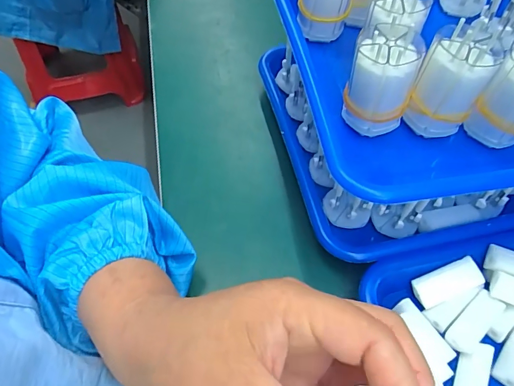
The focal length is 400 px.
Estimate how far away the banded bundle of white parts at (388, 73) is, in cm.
25.3
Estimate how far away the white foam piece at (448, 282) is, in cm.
27.9
